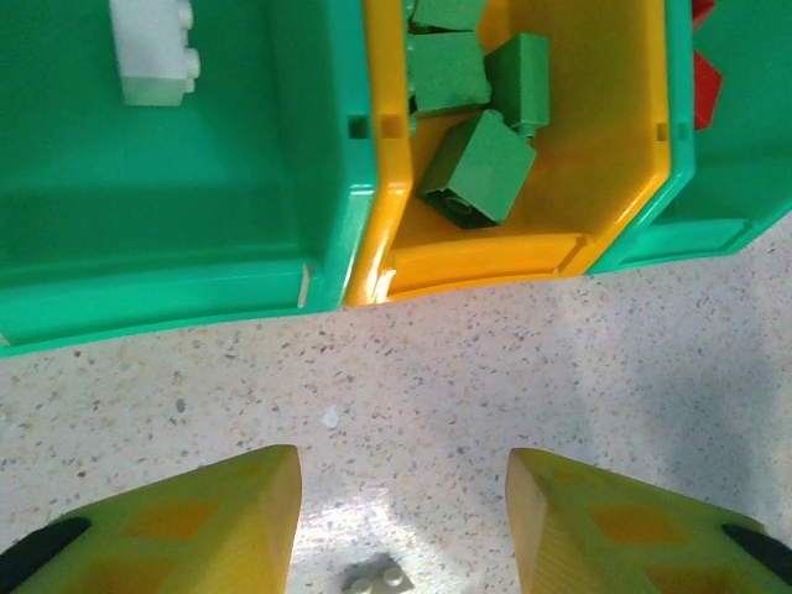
Which way does the cream lego at (155, 48) travel if it's shoved outward, away from the photo's middle, left or right?
(A) right
(B) left
Answer:
B
Which half of the frame is the worse place to drop a tool that must not touch the cream lego at (155, 48), right or left?
(A) right
(B) left
Answer:
B
